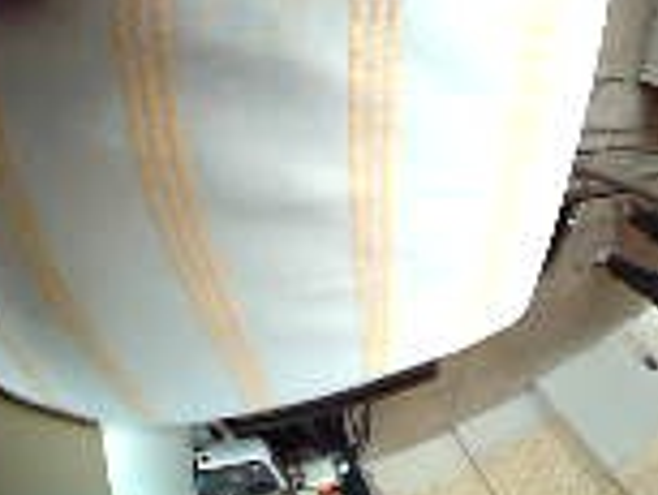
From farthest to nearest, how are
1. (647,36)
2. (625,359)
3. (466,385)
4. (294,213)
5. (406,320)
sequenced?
(625,359) > (466,385) > (647,36) > (406,320) > (294,213)

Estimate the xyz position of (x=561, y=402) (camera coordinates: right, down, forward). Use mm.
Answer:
(1870, 1528, 2355)

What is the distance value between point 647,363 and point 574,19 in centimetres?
382.8

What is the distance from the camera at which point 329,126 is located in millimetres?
91

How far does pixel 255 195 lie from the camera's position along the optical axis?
10.1cm

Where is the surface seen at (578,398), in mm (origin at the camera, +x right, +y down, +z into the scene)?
(2044, 1532, 2320)

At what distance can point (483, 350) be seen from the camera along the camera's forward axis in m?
1.794

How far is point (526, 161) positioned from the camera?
0.368ft

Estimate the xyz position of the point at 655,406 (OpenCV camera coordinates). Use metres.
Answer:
(2.687, 1.762, 1.911)

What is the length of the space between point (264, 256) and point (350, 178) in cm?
3.9

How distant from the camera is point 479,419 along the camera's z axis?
2.545 metres

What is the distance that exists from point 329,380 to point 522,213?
12.8 cm

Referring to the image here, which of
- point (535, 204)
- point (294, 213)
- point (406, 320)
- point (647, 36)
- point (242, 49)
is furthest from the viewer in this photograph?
point (647, 36)

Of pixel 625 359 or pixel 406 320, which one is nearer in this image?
pixel 406 320

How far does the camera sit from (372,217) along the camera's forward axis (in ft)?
0.373

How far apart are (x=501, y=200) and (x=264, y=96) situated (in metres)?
0.100

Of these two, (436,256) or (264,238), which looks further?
(436,256)

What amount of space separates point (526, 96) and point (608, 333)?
379.1 cm

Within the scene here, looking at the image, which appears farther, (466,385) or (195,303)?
(466,385)

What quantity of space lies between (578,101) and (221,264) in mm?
153

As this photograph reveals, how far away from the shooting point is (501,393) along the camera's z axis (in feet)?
7.823

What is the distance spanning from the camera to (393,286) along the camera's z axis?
0.138 metres

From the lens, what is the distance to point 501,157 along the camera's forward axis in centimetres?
10.8
